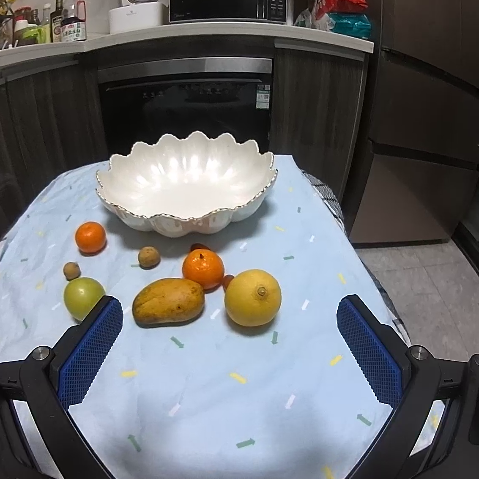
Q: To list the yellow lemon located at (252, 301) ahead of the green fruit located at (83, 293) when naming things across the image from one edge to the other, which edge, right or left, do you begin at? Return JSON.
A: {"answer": "right"}
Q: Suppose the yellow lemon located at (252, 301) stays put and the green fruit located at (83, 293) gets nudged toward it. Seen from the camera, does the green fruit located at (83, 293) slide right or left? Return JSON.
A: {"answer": "right"}
